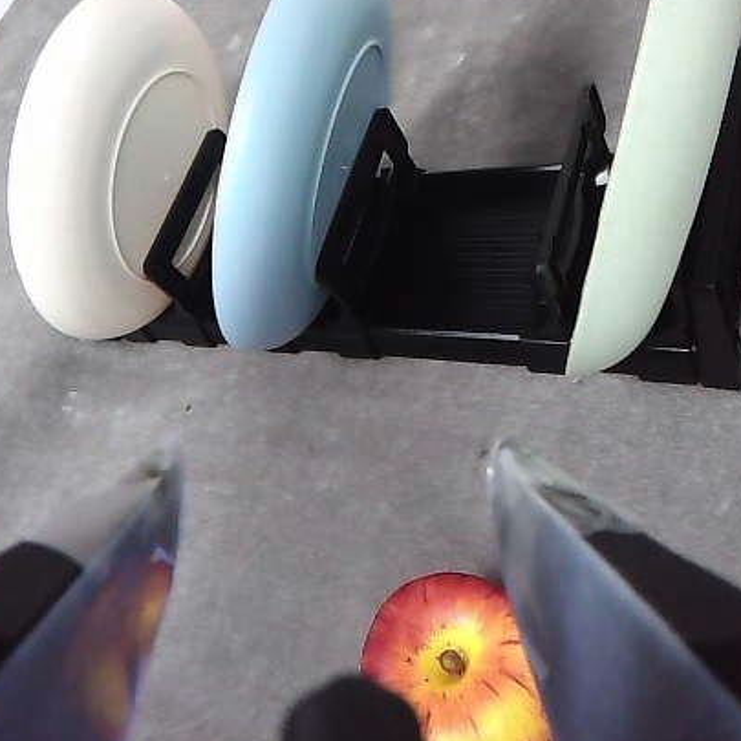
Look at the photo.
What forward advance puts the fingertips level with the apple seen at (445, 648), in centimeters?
about 11.0 cm
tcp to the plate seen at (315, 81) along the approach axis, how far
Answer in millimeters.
about 221 mm
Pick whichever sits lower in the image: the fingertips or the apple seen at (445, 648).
the apple seen at (445, 648)
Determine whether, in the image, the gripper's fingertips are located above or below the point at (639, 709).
above
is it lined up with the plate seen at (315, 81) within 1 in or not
no
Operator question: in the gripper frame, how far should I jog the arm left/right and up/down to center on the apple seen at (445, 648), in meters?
right 0.037 m, down 0.142 m
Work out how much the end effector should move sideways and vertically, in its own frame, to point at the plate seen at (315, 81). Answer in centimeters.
left 0.9 cm, up 3.8 cm
